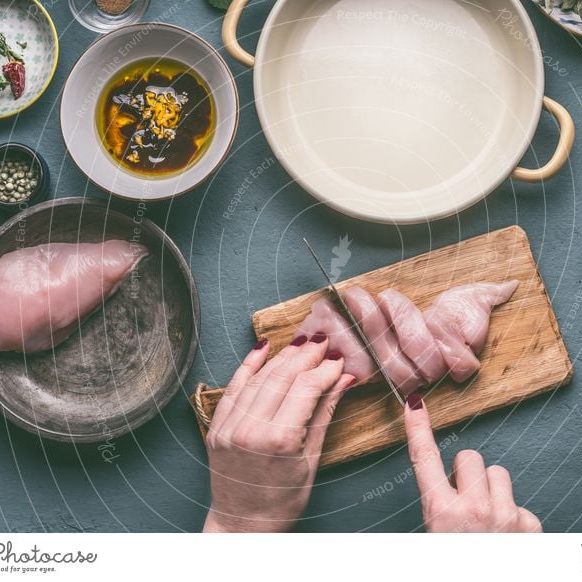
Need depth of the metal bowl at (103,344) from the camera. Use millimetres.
891
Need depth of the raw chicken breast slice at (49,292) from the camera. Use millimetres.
864
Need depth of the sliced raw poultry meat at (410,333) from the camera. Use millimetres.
872
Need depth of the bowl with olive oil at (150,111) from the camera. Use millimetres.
876
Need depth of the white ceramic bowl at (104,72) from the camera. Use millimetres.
873
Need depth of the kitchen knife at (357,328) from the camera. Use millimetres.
877
